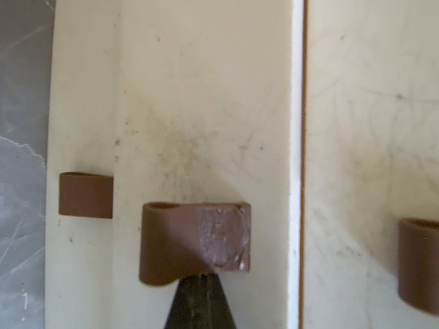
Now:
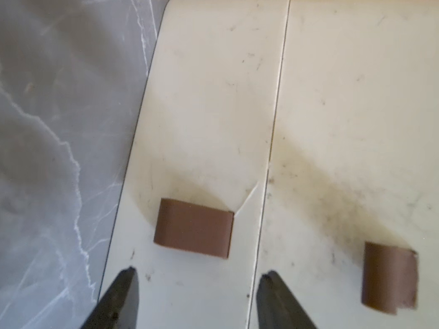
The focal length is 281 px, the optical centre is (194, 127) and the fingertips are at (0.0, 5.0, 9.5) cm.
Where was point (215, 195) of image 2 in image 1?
[105, 163]
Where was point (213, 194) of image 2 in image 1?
[103, 162]
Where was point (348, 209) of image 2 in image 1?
[183, 162]
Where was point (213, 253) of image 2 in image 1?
[103, 216]
